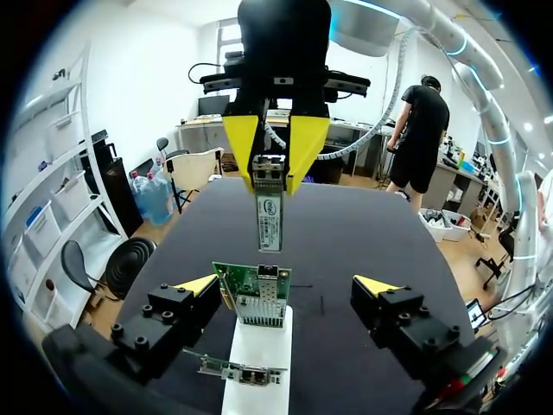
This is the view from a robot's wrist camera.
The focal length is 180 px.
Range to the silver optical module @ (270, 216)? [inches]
roughly 4.9 inches
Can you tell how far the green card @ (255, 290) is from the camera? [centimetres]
roughly 15.6 centimetres
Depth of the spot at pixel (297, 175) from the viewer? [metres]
roughly 0.118 metres
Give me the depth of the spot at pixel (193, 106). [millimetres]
roughly 2428 millimetres
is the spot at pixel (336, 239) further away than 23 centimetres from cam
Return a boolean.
true
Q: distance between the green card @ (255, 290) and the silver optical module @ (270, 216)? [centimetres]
roughly 7.7 centimetres
